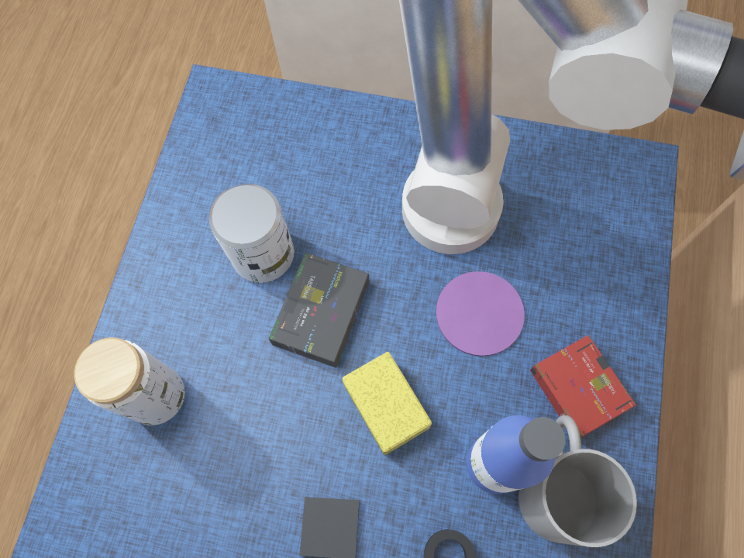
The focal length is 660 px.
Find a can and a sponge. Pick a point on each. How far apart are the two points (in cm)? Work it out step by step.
Can: pixel (252, 232), depth ~ 66.8 cm
Sponge: pixel (387, 403), depth ~ 67.4 cm
Gap in the image plane ~ 22.1 cm
Depth gap = 67.4 - 66.8 = 0.6 cm
Straight-line distance = sqrt(gap in the image plane**2 + depth gap**2) = sqrt(22.1**2 + 0.6**2) = 22.1 cm
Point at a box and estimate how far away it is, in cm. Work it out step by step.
Position in the image: (582, 386)
Edges: (559, 351), (605, 422)
Span in the image = sqrt((605 - 559)**2 + (422 - 351)**2) = 85 px
True span ~ 8.5 cm
Distance from the camera = focal length * true span / span in the image = 660 * 8.5 / 85 = 66.0 cm
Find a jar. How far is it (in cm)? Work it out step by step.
Position in the image: (129, 381)
Edges: (117, 413), (143, 348)
Span in the image = sqrt((143 - 117)**2 + (413 - 348)**2) = 70 px
True span ~ 6.3 cm
Distance from the camera = focal length * true span / span in the image = 660 * 6.3 / 70 = 59.4 cm
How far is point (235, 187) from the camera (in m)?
0.686
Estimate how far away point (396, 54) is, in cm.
119.2
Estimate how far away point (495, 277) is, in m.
0.757
